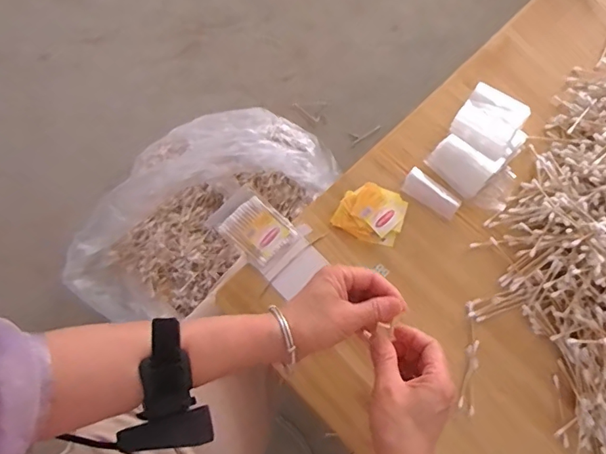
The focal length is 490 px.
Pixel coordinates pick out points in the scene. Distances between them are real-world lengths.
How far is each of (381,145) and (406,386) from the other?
286mm

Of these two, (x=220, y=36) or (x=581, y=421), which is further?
(x=220, y=36)

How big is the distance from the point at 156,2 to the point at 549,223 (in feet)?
3.756

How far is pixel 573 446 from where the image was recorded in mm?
452

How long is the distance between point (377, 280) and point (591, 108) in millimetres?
346

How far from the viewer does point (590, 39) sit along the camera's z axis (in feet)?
1.917

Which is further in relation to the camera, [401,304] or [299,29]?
[299,29]

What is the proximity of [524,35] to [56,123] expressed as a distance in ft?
3.766

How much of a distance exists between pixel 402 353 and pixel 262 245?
195 millimetres

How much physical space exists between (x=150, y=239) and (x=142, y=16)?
658 millimetres

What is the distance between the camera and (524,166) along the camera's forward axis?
1.789 feet

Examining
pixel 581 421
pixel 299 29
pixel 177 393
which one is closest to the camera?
pixel 177 393

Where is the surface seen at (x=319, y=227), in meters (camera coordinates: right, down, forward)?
(0.019, 0.000, 0.547)

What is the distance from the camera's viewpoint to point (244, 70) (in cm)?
117.5

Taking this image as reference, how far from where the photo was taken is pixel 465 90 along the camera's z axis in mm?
565

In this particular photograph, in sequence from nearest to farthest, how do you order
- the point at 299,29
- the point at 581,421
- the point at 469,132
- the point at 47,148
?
the point at 581,421 → the point at 469,132 → the point at 299,29 → the point at 47,148

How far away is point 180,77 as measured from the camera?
119.6cm

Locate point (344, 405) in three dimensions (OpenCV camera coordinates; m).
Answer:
(0.043, 0.184, 0.502)

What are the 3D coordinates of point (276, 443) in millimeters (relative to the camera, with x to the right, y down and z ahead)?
(-47, 400, 911)

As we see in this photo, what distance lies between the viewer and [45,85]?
129.5 centimetres

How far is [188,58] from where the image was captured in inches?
47.93

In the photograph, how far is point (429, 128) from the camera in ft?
1.838

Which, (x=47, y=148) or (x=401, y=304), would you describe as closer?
(x=401, y=304)
